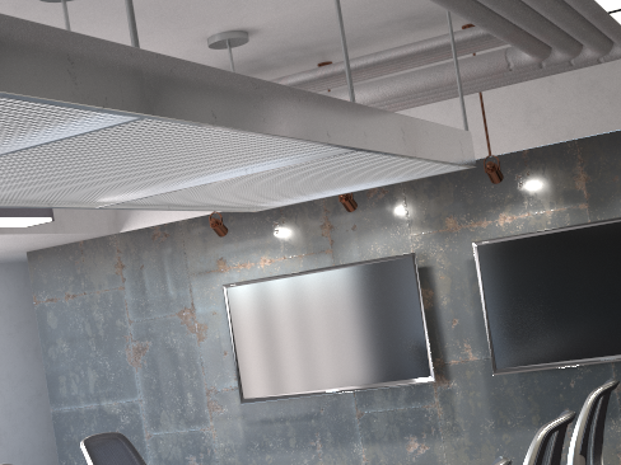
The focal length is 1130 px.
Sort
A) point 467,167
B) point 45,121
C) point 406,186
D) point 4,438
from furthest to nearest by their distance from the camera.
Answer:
point 4,438 → point 406,186 → point 467,167 → point 45,121

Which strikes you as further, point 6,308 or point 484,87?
point 6,308

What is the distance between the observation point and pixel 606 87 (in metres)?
7.82

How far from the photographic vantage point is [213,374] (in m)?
9.09

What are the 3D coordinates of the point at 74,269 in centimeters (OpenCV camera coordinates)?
(-204, 32, 964)

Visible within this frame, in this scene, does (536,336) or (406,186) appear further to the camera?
(406,186)

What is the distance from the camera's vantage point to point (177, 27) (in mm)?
6377

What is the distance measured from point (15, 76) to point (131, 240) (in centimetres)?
680

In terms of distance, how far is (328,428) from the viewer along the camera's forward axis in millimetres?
8672

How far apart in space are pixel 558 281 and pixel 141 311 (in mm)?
3478

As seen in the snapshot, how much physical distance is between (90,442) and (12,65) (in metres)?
3.76

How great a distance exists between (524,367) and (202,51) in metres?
3.12

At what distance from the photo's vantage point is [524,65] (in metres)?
6.26

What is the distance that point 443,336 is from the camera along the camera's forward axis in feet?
27.2

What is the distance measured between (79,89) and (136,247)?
6560 mm

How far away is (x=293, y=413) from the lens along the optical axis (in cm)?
879

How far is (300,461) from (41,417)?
3.38 meters

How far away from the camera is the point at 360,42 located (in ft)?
24.7

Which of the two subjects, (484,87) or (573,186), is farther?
(573,186)

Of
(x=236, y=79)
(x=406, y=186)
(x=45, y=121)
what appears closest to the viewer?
(x=45, y=121)

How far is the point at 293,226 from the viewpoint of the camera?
346 inches

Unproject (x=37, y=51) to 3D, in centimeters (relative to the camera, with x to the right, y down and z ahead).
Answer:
(-67, -44, 275)

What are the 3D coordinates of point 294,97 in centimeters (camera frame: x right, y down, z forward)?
(-6, -49, 412)
